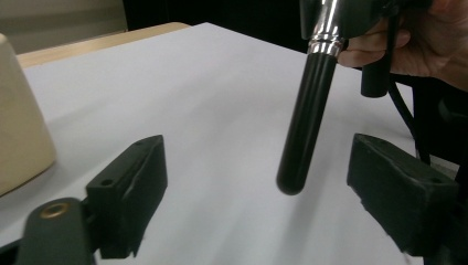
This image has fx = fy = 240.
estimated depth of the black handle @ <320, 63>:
12.5 centimeters
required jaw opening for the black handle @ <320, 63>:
1.5 centimeters
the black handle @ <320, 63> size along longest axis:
7.7 centimeters
